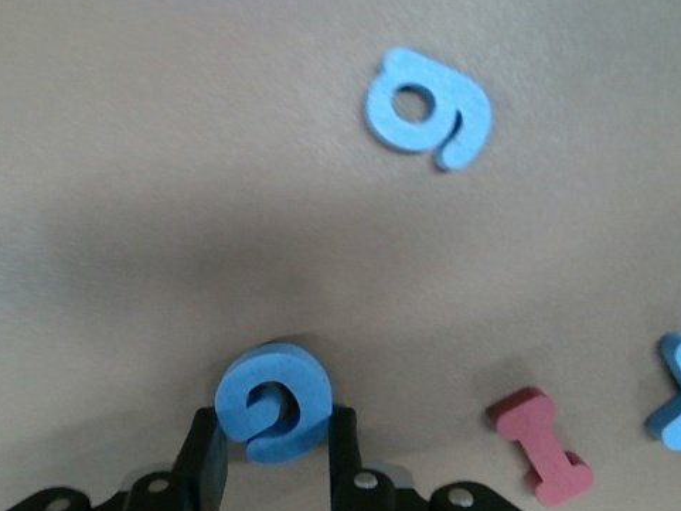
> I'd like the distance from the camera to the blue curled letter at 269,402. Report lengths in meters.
around 0.146 m
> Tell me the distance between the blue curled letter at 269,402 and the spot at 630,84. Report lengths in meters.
around 0.129 m
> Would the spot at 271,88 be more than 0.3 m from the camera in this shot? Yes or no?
no
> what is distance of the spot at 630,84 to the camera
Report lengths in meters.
around 0.149 m
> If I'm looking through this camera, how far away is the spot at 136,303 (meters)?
around 0.154 m
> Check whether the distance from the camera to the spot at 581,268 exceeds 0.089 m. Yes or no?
yes
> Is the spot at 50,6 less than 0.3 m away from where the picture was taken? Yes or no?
yes
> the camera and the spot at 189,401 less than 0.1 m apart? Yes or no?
no
